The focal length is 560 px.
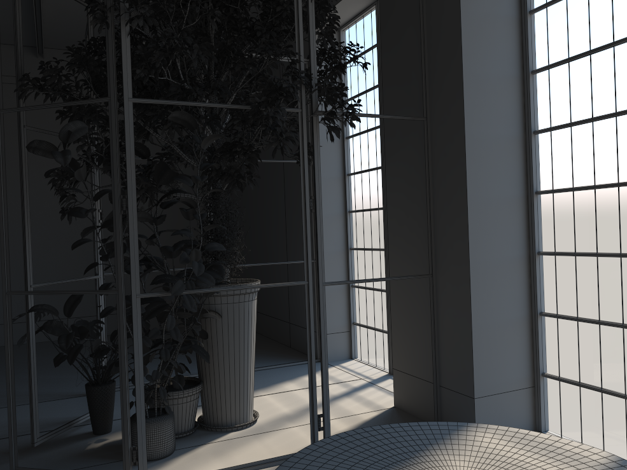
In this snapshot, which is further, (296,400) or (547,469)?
(296,400)

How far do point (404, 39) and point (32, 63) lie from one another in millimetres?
6293

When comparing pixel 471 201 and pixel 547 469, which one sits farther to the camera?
pixel 471 201

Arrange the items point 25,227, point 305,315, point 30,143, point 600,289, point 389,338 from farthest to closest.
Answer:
point 305,315, point 389,338, point 25,227, point 600,289, point 30,143

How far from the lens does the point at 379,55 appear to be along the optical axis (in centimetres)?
566

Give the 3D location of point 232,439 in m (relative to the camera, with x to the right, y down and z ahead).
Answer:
(-0.58, 1.46, 4.03)

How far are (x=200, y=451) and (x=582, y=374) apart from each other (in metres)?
2.58

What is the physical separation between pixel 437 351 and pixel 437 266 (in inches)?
24.2

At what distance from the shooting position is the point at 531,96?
12.9ft

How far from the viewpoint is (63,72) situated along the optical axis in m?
8.44

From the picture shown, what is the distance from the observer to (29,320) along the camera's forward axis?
12.7 feet

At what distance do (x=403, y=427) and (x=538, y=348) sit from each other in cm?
139

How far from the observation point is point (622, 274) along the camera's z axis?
336 centimetres

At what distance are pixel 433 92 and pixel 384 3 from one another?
1.04m

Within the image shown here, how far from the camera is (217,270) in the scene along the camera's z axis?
12.7ft

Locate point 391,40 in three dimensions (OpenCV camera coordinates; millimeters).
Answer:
(618, -1551, 4497)

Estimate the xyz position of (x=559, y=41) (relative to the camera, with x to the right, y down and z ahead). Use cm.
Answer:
(162, -128, 371)

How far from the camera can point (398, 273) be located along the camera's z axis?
4516 mm

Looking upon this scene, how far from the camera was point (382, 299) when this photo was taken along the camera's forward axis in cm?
583

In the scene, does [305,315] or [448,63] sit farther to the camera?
[305,315]

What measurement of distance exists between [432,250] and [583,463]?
1.83 metres

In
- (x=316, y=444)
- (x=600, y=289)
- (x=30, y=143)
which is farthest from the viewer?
(x=600, y=289)

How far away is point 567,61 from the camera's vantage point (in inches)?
144
